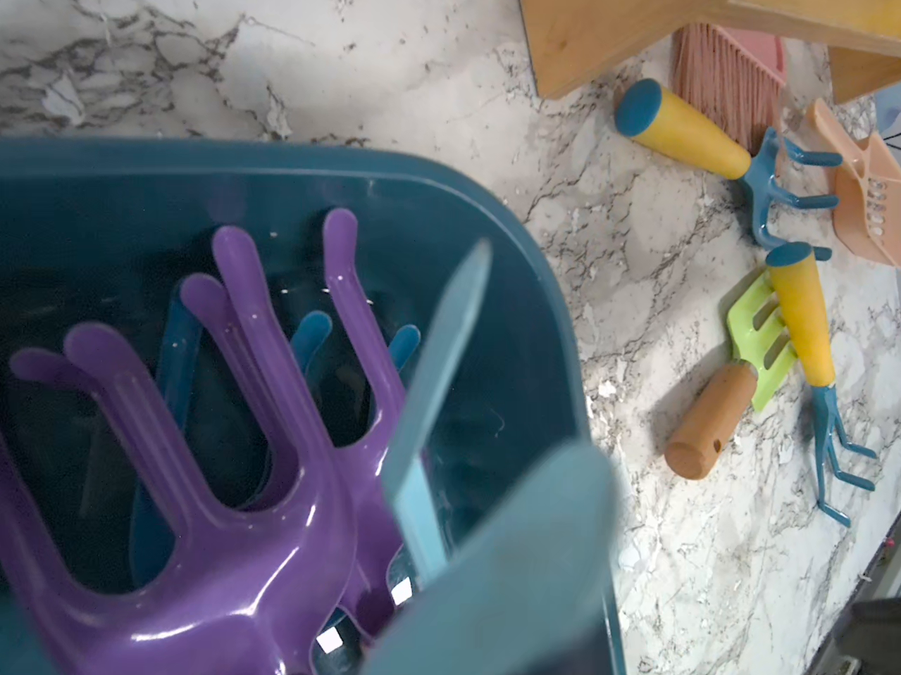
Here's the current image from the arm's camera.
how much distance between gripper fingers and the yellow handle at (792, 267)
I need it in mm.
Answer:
318 mm.
